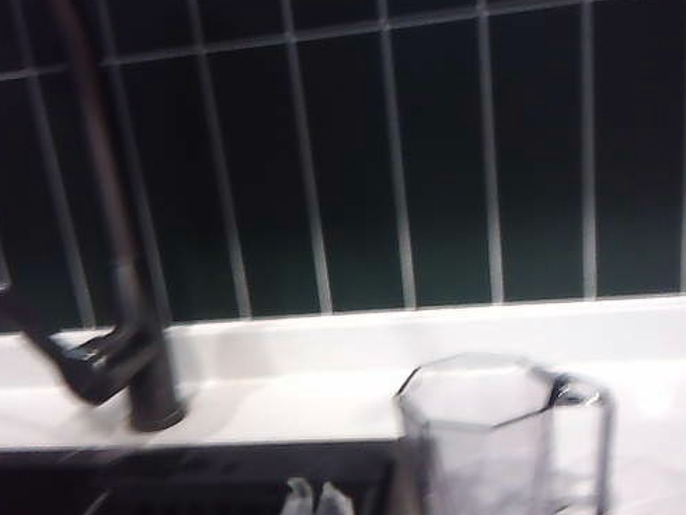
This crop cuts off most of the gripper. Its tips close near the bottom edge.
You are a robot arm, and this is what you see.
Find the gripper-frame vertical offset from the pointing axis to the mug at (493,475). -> down 15.8 cm
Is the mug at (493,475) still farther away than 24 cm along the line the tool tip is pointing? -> no
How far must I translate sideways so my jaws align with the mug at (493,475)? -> right 6.1 cm
